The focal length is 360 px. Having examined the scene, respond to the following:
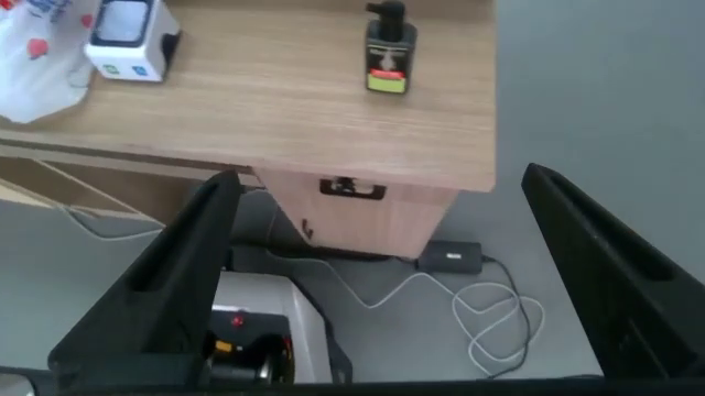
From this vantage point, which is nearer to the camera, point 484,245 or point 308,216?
point 308,216

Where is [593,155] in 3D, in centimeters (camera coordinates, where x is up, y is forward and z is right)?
(14.8, 125.0, 83.7)

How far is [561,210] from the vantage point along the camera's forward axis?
0.325ft

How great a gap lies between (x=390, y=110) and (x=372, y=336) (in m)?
0.817

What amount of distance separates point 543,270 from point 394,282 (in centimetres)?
49.0

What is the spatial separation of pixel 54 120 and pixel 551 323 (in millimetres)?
1316

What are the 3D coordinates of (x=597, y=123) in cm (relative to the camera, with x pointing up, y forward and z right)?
(26.7, 128.7, 87.8)

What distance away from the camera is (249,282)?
2.992 ft

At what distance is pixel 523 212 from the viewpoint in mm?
1248

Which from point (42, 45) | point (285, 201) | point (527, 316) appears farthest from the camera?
point (527, 316)

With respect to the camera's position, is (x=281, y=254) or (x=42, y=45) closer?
(x=42, y=45)

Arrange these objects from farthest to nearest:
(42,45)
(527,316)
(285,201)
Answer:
(527,316)
(285,201)
(42,45)

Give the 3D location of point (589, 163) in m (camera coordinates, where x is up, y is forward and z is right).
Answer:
(0.121, 1.245, 0.821)

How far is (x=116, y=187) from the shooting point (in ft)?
3.118

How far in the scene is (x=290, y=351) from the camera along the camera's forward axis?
3.098 feet

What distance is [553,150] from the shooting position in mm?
1265

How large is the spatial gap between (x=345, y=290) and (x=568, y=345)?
70.5 cm

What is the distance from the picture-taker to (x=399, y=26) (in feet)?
1.363

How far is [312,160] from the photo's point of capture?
1.621ft

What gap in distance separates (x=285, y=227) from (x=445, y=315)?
0.587m

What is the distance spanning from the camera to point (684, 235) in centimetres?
117.2

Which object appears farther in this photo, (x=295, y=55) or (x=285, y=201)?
(x=285, y=201)

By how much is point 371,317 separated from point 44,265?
43.98 inches
